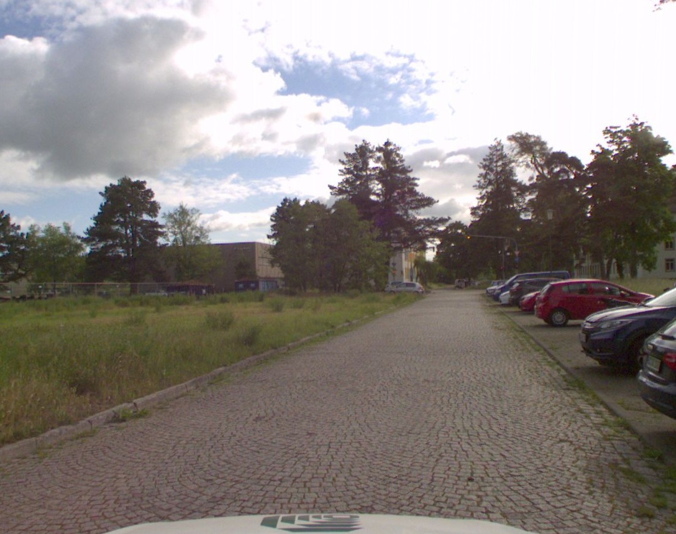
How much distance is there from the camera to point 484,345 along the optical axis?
46.1ft

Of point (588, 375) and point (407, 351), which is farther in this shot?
point (407, 351)

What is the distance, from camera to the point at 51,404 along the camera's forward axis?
7041 millimetres

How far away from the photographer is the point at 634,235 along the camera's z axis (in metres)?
70.2

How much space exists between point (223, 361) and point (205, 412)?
13.8ft

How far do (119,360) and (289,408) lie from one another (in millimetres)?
3558

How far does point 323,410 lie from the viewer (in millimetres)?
7229

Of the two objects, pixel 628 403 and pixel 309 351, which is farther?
pixel 309 351

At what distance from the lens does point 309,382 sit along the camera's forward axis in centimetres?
924

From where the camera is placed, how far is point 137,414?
7.64 metres

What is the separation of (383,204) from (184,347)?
68315 mm

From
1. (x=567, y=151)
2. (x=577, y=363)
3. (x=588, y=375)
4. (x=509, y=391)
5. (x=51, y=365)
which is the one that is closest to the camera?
(x=509, y=391)

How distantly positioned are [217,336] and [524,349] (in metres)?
6.94

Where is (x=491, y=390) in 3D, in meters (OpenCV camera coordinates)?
(2.09, 1.69, 8.48)

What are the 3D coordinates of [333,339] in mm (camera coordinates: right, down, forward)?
(-177, 2055, 17163)

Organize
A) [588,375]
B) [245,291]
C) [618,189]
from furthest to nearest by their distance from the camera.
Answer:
[618,189] → [245,291] → [588,375]

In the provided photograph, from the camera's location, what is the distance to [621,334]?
9701mm

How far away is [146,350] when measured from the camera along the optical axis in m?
10.4

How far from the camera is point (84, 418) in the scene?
7.08m

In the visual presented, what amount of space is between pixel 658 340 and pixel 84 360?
25.7 feet

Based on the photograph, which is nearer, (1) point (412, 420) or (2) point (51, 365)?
(1) point (412, 420)

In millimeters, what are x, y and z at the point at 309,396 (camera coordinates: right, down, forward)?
(-434, 1793, 8402)

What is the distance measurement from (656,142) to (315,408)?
2901 inches
